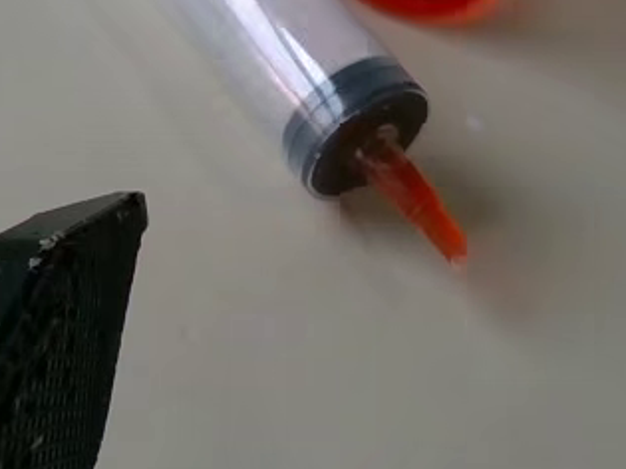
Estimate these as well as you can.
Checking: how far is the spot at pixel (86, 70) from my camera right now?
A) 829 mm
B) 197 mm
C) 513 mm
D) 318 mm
B
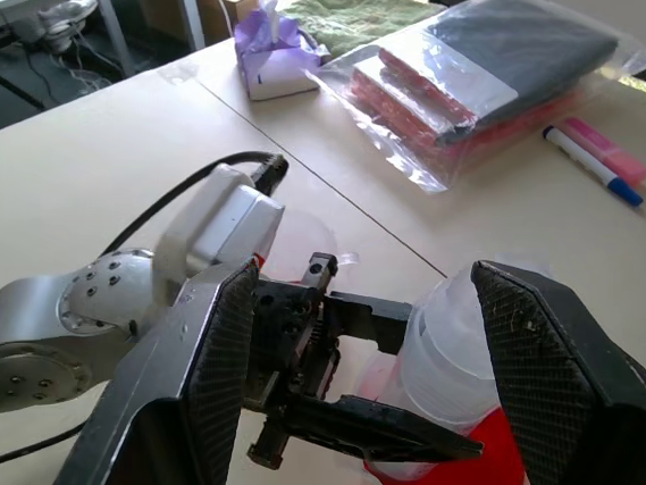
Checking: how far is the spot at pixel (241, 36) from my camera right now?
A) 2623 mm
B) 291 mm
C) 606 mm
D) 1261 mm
C
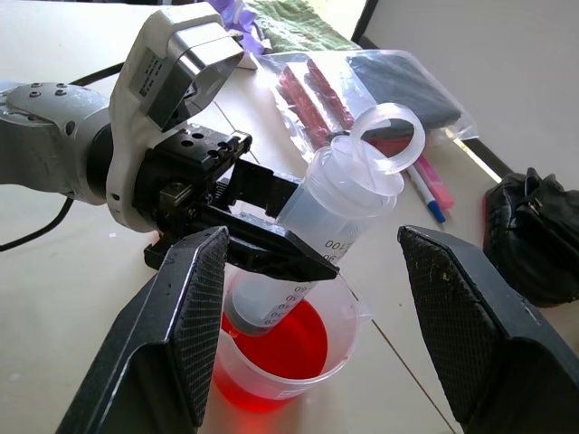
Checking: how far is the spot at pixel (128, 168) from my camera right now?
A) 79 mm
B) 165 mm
B
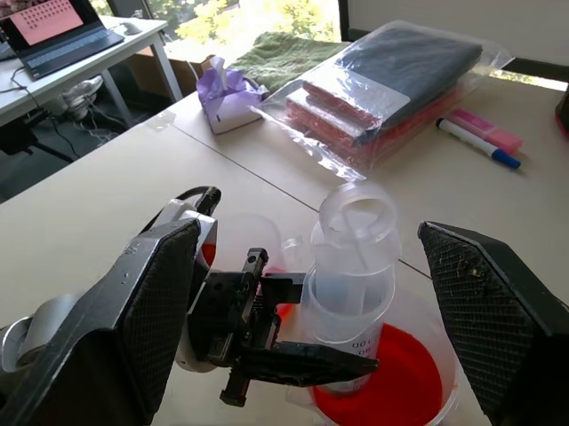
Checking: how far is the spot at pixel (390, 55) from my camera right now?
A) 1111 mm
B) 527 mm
B
